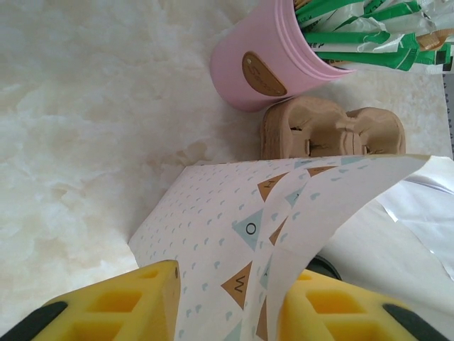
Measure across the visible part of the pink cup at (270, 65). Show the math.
Real span ≈ 9.9 cm
Edge pixels: (236, 24), (295, 94)
Apparent span = √((295 − 236)² + (94 − 24)²) = 92 px
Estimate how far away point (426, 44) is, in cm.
17.4
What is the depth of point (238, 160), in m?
0.367
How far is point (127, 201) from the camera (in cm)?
30.4
